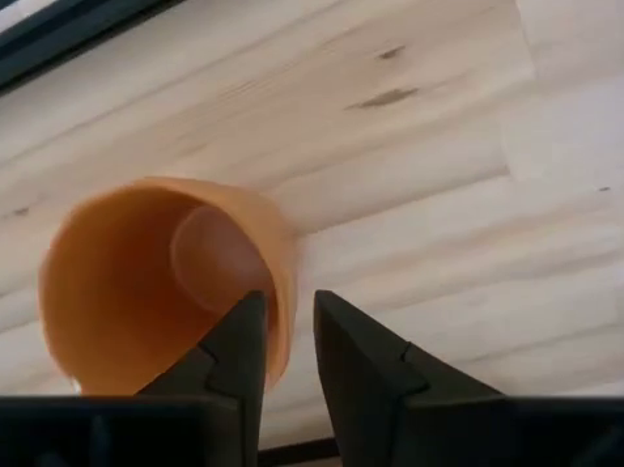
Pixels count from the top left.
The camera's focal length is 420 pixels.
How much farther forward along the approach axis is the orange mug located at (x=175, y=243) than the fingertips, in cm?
12.1 centimetres
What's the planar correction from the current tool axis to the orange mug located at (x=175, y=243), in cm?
left 5.4 centimetres and down 3.1 centimetres
